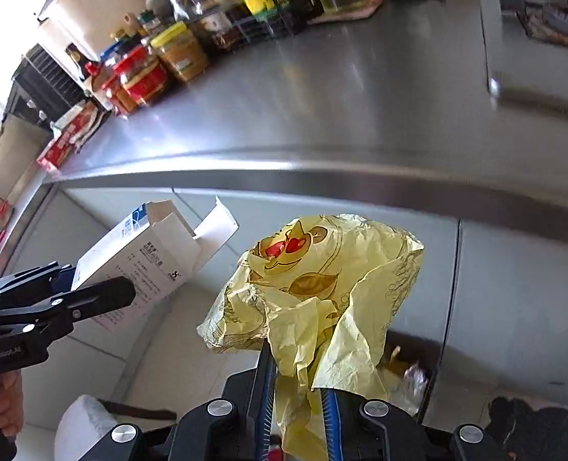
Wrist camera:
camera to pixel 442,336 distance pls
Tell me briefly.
Somewhere near 426 millimeters.

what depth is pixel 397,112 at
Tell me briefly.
Estimated at 210 millimeters.

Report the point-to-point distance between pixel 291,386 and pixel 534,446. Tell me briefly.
Approximately 929 millimeters.

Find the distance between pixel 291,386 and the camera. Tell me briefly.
97 millimeters from the camera.

